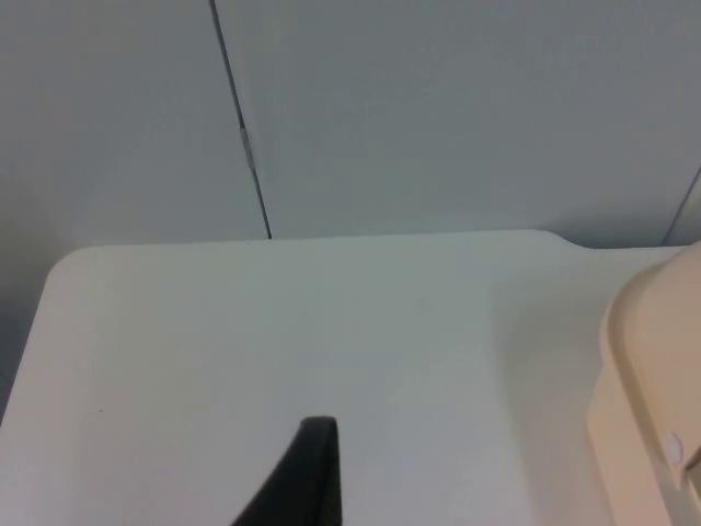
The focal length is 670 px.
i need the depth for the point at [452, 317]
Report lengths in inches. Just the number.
24.1

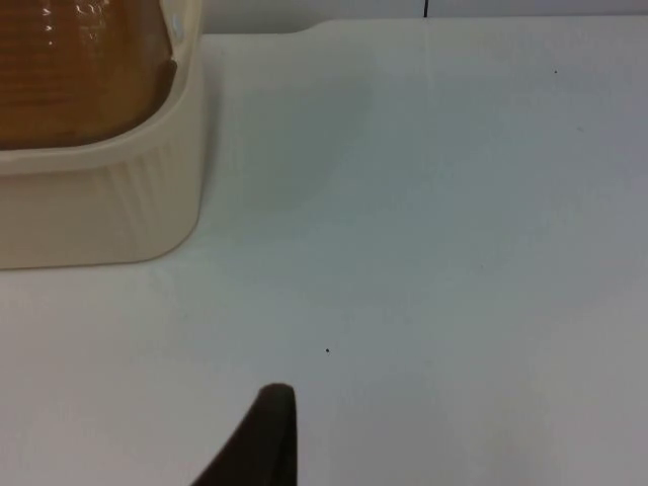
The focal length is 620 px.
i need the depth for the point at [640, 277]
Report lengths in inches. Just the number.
18.9

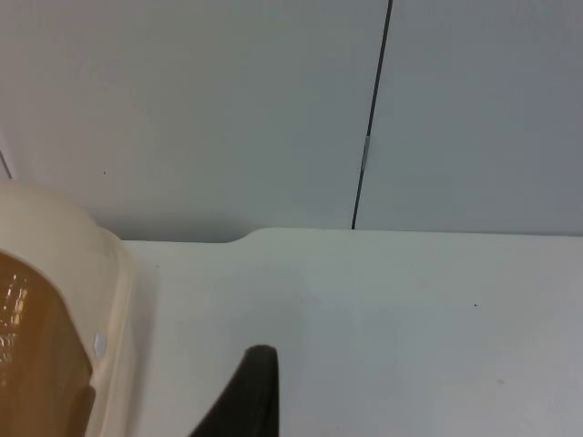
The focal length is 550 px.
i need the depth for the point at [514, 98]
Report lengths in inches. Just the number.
21.7

